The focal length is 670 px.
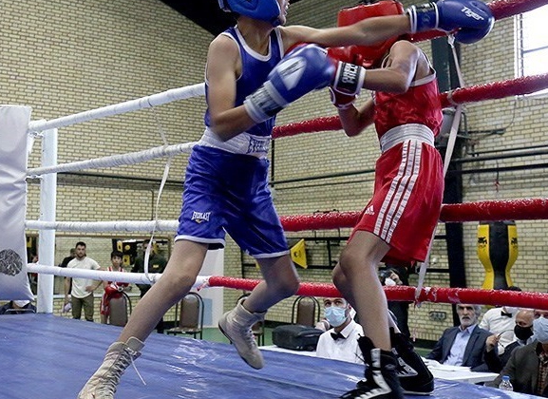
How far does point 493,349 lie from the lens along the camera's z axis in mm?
5194

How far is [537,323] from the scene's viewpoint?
374 centimetres

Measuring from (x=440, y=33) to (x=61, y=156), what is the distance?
940 cm

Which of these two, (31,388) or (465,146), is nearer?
(31,388)

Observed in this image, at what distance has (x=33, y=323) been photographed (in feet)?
11.8

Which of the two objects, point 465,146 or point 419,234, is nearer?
point 419,234

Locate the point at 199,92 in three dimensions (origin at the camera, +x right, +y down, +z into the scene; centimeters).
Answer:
(-32, -46, 290)

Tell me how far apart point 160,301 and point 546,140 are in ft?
25.5

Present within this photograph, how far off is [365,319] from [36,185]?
9818 millimetres

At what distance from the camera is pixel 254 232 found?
2025mm

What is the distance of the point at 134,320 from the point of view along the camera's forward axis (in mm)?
1841

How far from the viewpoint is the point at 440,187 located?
2.04 metres

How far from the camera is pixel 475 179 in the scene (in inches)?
363

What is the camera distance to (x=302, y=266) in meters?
11.4

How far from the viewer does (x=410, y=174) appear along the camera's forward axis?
1.97m

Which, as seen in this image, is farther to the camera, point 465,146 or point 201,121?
point 201,121

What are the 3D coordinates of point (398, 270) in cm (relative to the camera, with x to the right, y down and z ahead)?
(158, 90, 848)

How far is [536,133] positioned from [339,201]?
351cm

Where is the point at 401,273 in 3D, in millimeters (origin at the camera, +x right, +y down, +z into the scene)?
(1617, 935, 8498)

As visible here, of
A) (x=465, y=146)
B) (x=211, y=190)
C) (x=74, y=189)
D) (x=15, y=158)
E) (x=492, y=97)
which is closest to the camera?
(x=211, y=190)

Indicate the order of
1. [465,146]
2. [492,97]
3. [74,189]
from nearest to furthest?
[492,97] < [465,146] < [74,189]

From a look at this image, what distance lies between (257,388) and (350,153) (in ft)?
29.7

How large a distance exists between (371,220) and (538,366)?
2.46 m
